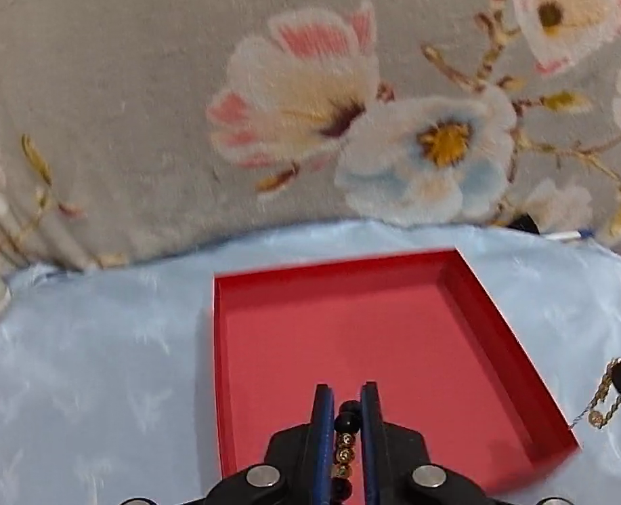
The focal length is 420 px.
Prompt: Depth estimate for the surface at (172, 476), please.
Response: 27.1 cm.

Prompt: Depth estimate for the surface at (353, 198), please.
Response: 50.6 cm.

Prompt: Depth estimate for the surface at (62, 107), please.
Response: 37.6 cm.

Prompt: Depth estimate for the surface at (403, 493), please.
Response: 6.8 cm.

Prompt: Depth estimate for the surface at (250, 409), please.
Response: 31.8 cm.

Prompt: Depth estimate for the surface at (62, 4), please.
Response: 30.5 cm.

